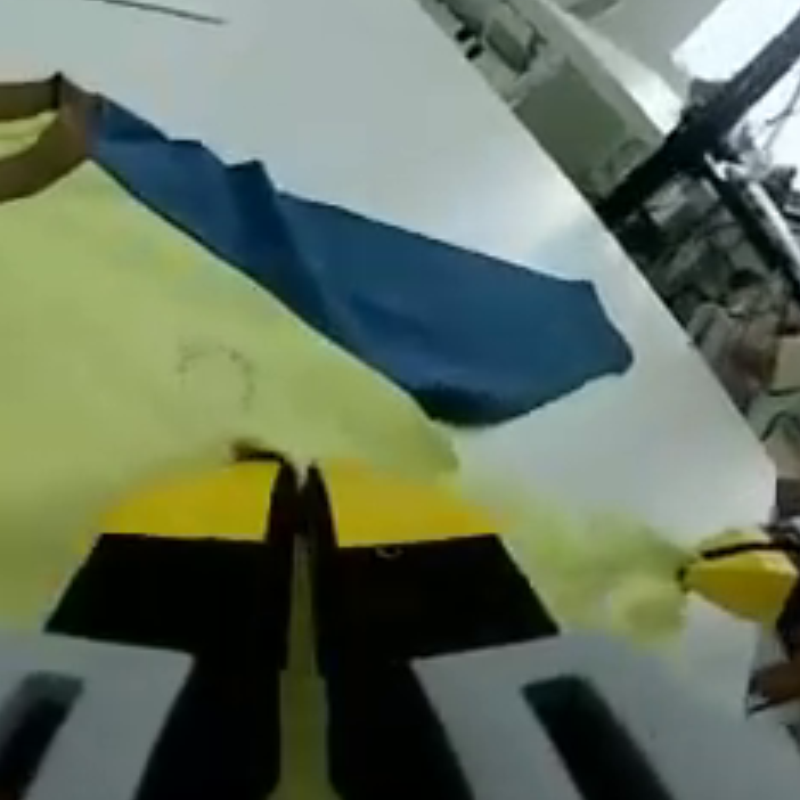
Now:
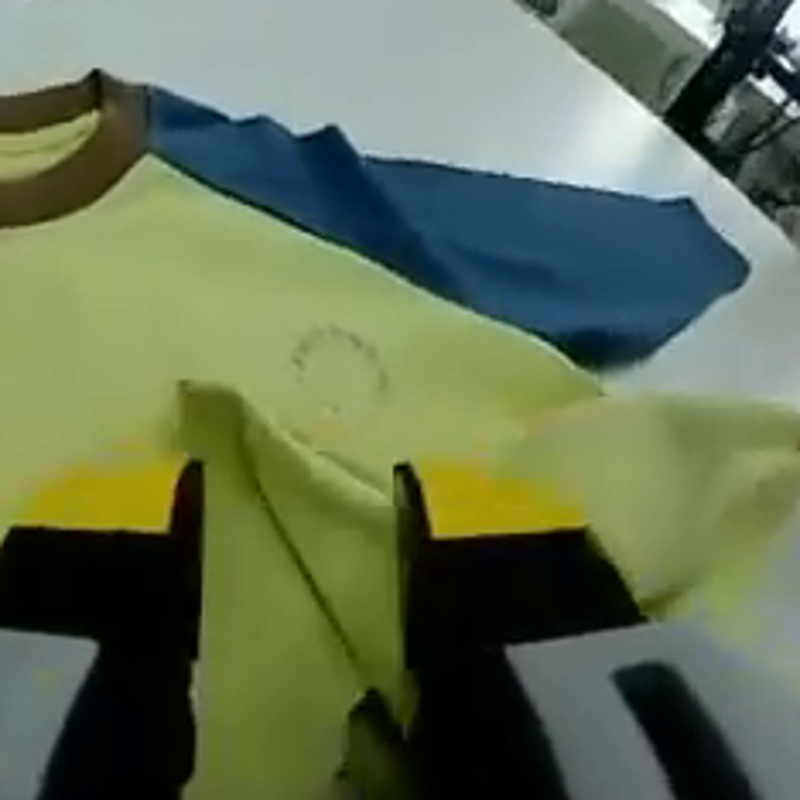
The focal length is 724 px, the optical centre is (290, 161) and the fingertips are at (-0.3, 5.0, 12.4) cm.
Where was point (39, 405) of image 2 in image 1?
out of view
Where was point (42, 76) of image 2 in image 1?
[11, 71]
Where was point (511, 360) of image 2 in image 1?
[371, 402]
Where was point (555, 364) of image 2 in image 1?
[411, 413]
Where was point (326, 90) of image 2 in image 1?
[264, 125]
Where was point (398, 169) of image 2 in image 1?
[309, 210]
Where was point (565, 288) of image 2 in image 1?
[438, 346]
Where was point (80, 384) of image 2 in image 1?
[4, 352]
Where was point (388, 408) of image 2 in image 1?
[253, 421]
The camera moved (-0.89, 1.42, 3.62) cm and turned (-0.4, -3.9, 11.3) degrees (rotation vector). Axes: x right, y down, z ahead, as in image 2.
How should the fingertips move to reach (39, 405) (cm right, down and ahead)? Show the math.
In image 1: out of view, so can't triangulate
Depth ≈ 15.8 cm
Right of the camera ≈ -6.0 cm
Down from the camera ≈ 5.8 cm
Offset = (right, down, depth) − fingertips = (-6.0, 5.8, 15.8) − (-0.3, 5.0, 12.4) = (-5.7, 0.8, 3.4) cm
Between the fingers? no
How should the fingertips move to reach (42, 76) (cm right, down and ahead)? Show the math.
In image 1: (11, 71)
Lens distortion: large, but it mostly cancels out here
Without the rotation = (11, 71) rotated by (0.4, 3.9, -11.3) degrees = (53, 118)
Shift in y = 118 − 76 = 42 px
Pixels from centre = 118 − 161 = -43 px
Depth = (focal length × move down − pixels from centre × move ahead) ÷ shift = (724 × 1.42 − (-43) × 3.62) ÷ 42 = (1028.08 − (-155.66)) ÷ 42 = 1183.74 ÷ 42 = 28.2 cm
Right of the camera ≈ -10.1 cm
Down from the camera ≈ -3.5 cm
Offset = (right, down, depth) − fingertips = (-10.1, -3.5, 28.2) − (-0.3, 5.0, 12.4) = (-9.8, -8.5, 15.8) cm
Between the fingers? no
